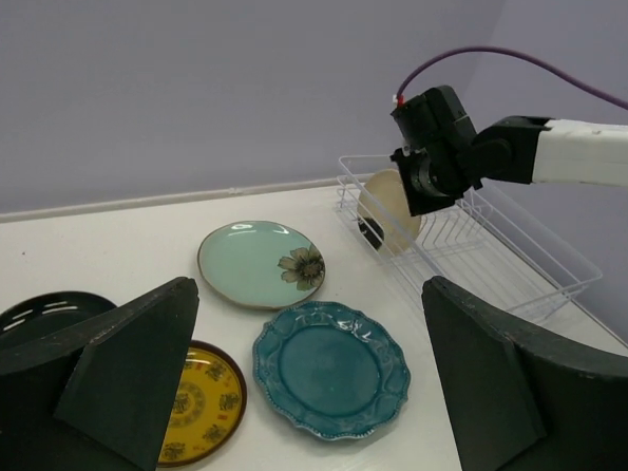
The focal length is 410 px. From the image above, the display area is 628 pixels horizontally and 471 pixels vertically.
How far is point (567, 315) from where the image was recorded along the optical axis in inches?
28.98

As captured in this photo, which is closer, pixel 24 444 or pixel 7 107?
pixel 24 444

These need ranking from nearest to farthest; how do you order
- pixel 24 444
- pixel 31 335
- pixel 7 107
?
pixel 24 444
pixel 31 335
pixel 7 107

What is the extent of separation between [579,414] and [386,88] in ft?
2.86

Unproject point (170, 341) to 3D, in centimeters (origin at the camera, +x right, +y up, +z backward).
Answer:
(-4.4, -3.2, -12.6)

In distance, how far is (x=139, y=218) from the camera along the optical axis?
69.1 cm

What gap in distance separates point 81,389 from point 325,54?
0.75m

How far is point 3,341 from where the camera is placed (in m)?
0.47

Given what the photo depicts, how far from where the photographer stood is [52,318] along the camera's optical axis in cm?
50.3

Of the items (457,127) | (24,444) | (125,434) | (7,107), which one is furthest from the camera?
(7,107)

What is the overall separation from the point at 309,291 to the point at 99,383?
0.54 m

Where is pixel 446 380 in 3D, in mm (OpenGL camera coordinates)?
(41, -45, -125)

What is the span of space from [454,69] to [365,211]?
414mm

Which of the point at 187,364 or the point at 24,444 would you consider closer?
the point at 24,444

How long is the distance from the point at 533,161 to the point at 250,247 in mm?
439

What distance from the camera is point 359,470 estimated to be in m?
0.44

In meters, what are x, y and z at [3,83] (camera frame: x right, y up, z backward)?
(-0.401, 0.196, -0.542)

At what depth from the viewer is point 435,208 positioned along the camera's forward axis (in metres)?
0.56

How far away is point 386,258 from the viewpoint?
2.460 feet

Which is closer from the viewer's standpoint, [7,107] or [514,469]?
[514,469]

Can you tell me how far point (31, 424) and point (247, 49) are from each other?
687 mm

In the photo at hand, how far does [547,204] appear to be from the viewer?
845 millimetres

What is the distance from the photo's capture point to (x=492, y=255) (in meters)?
0.84
